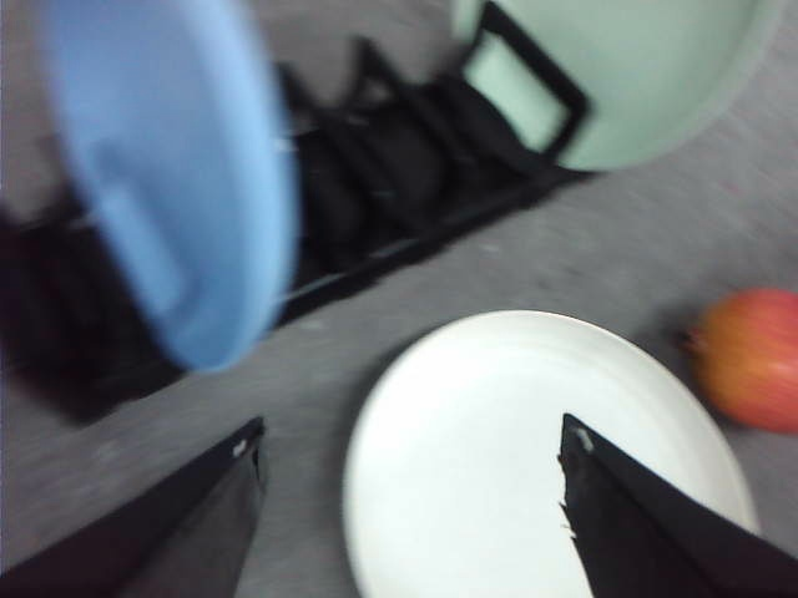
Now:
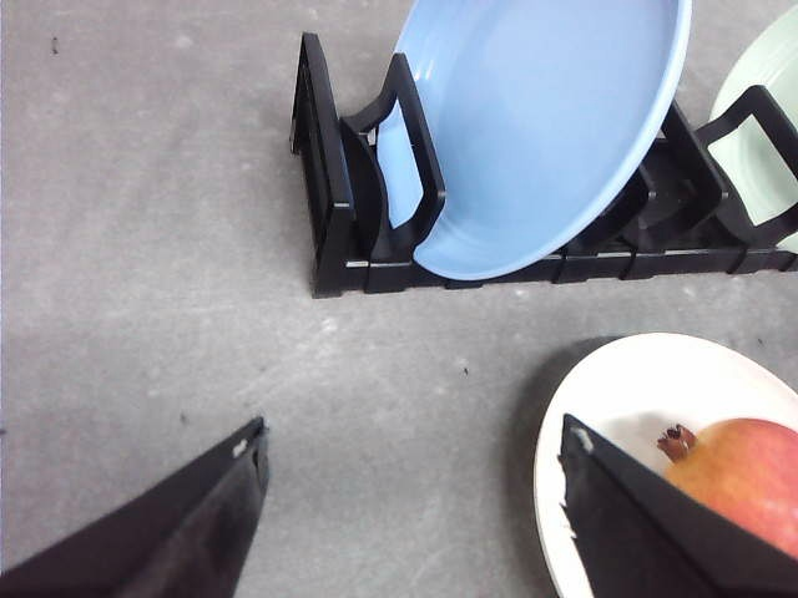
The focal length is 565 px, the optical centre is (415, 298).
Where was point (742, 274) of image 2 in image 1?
[543, 205]
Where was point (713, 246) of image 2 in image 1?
[498, 195]
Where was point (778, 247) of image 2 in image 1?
[563, 167]
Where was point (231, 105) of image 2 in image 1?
out of view
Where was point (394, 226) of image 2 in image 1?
[138, 320]
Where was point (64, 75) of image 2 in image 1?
out of view
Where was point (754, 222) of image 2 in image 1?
[535, 147]
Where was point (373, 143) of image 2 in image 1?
[92, 228]
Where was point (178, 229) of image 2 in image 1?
out of view
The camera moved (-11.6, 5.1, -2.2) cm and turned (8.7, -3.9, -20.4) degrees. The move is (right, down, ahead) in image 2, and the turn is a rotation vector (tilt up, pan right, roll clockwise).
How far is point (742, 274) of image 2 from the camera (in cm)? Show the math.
In image 1: (543, 205)
Lens distortion: small
With the camera's turn undone = (543, 205) rotated by (-8.7, 3.9, 20.4) degrees = (592, 347)
Shift in x = 592 - 742 = -150 px
Pixels from centre = 592 - 415 = 177 px
Depth = (focal length * move right - pixels from centre * move ahead) / shift = (565 * (-11.6) - 177 * (-2.2)) / (-150) = (-6554 - (-389.4)) / (-150) = -6164.6 / (-150) = 41.1 cm
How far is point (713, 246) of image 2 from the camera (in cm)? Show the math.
In image 1: (498, 195)
Lens distortion: small
With the camera's turn undone = (498, 195) rotated by (-8.7, 3.9, 20.4) degrees = (552, 321)
Shift in x = 552 - 713 = -161 px
Pixels from centre = 552 - 415 = 137 px
Depth = (focal length * move right - pixels from centre * move ahead) / shift = (565 * (-11.6) - 137 * (-2.2)) / (-161) = (-6554 - (-301.4)) / (-161) = -6252.6 / (-161) = 38.8 cm
